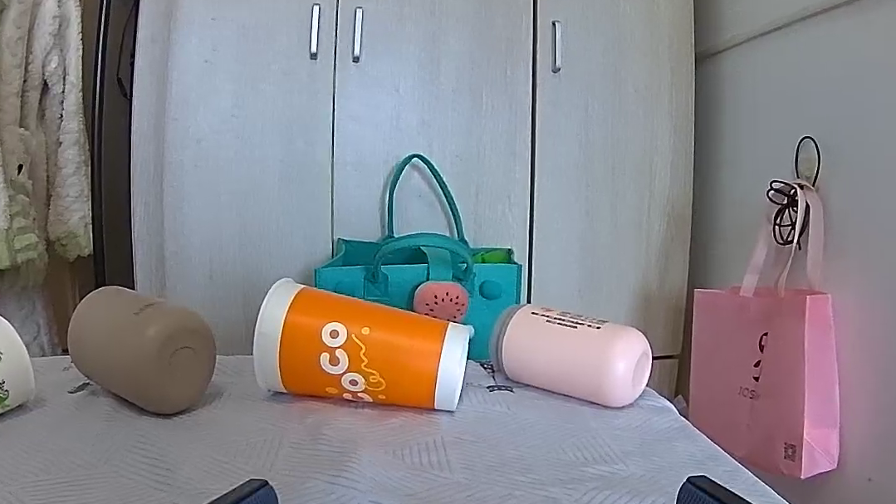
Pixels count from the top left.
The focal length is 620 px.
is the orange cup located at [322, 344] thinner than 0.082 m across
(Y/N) Y.
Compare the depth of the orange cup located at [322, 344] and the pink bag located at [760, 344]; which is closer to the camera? The orange cup.
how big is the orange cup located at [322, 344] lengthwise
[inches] 5.5 in.
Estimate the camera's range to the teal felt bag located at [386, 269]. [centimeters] 83.7 cm.
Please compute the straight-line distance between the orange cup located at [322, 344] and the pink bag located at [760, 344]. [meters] 0.733 m.
